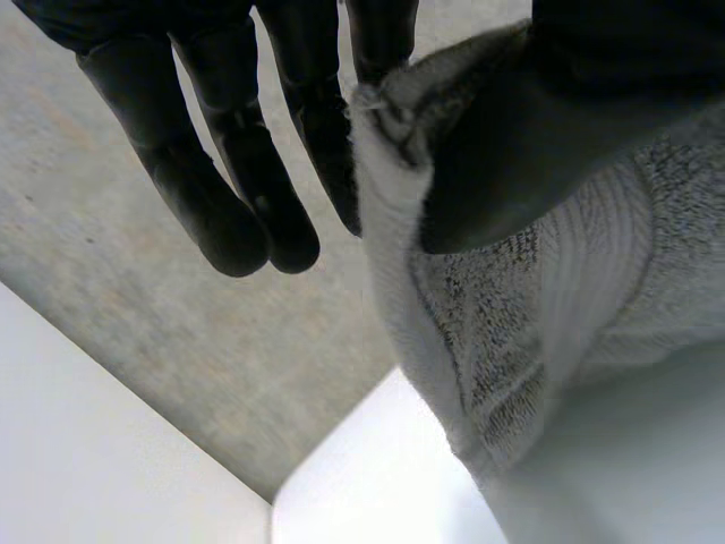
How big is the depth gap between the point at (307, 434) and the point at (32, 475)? 28.5 centimetres
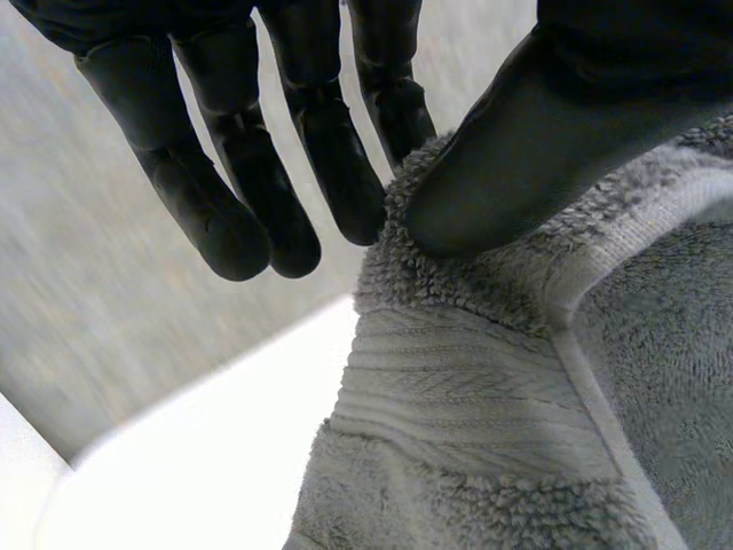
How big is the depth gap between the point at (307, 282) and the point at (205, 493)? 26.3 centimetres
